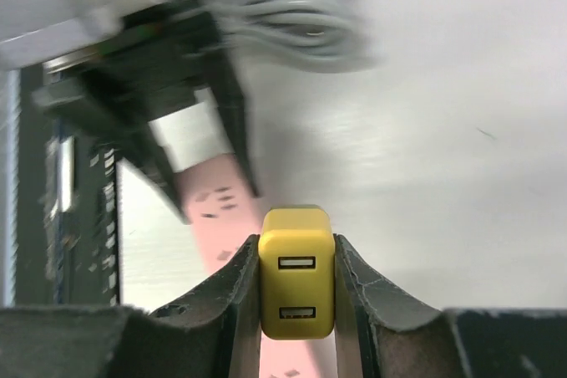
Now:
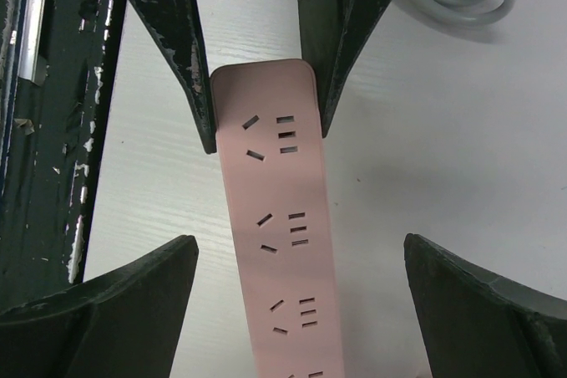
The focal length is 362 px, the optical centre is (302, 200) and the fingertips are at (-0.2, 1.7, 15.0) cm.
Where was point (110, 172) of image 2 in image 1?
[127, 258]
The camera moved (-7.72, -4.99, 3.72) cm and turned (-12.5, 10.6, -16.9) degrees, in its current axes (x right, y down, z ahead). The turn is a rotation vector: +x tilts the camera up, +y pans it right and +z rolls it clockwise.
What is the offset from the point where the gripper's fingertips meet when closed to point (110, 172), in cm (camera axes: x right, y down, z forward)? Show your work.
Match in image 1: (127, 258)
Lens distortion: small
Without the rotation = (127, 258) rotated by (12.5, -10.6, 16.9) degrees = (36, 111)
Disparity in x = 36 - 110 = -74 px
Pixels from centre = 36 - 302 = -266 px
Depth = (focal length * move right - pixels from centre * move ahead) / disparity = (362 * (-7.72) - (-266) * 3.72) / (-74) = (-2794.64 - (-989.52)) / (-74) = -1805.12 / (-74) = 24.4 cm
Right of the camera = (x - centre x) * depth / focal length = (110 - 302) * 24.4 / 362 = -12.9 cm
Down from the camera = (y - centre y) * depth / focal length = (172 - 200) * 24.4 / 362 = -1.9 cm
Offset = (right, down, depth) - fingertips = (-12.9, -1.9, 24.4) - (-0.2, 1.7, 15.0) = (-12.7, -3.6, 9.4) cm
Between the fingers? no
